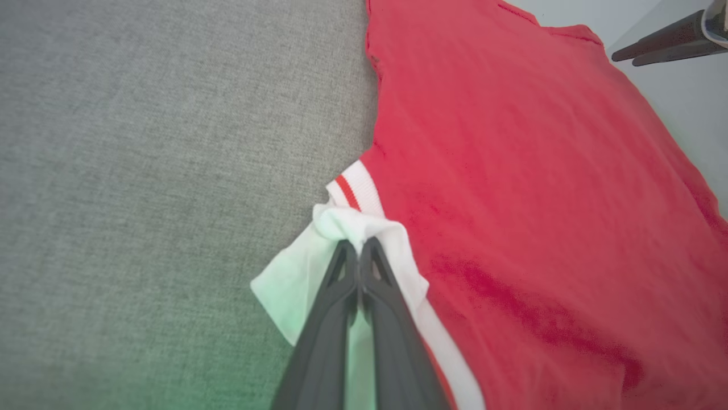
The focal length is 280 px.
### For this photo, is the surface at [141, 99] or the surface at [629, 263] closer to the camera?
surface at [141, 99]

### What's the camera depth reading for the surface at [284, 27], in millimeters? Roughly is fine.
153

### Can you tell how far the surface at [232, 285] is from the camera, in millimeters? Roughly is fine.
101

